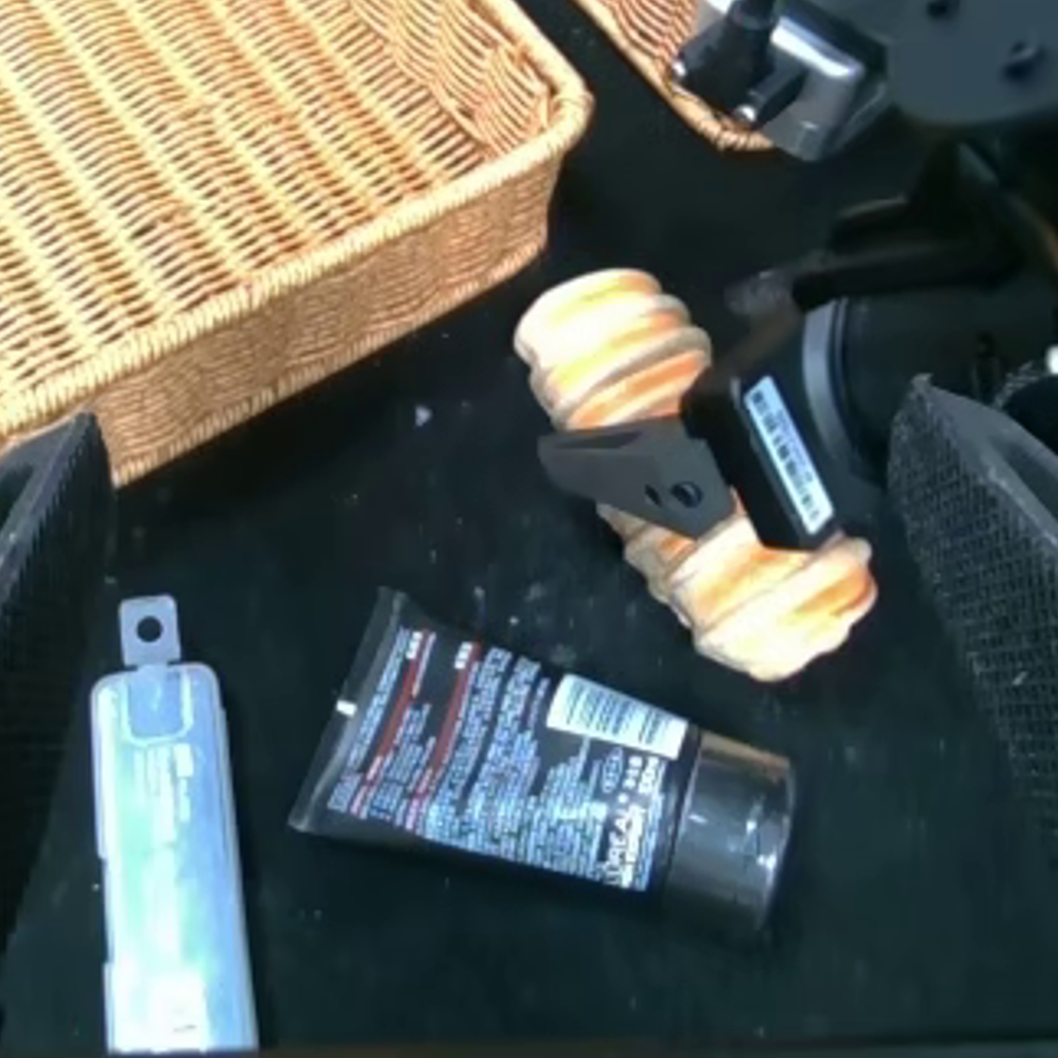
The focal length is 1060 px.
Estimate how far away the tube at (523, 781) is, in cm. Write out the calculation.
Physical span: about 12.8 cm
Opposite edges: (335, 706), (773, 881)
Span in pixels = sqrt((773 - 335)^2 + (881 - 706)^2) = 472 px
Distance from the camera = focal length * physical span / span in pixels = 1060 * 12.8 / 472 = 28.7 cm
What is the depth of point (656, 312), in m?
0.349
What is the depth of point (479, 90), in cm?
38.5
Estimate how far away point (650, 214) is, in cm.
41.4
